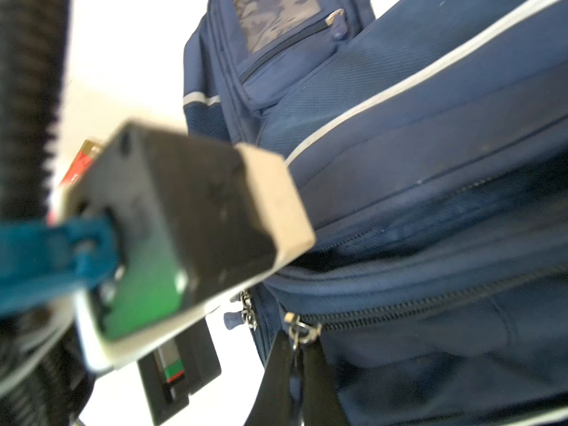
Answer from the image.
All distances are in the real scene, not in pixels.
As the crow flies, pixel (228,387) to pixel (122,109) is 0.353 metres.
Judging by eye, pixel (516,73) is 0.077 metres from the camera.
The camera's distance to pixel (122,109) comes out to 0.338 metres.
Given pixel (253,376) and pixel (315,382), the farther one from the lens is pixel (253,376).
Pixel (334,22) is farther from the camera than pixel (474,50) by 0.121 metres.
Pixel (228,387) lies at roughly 0.227 metres from the camera.
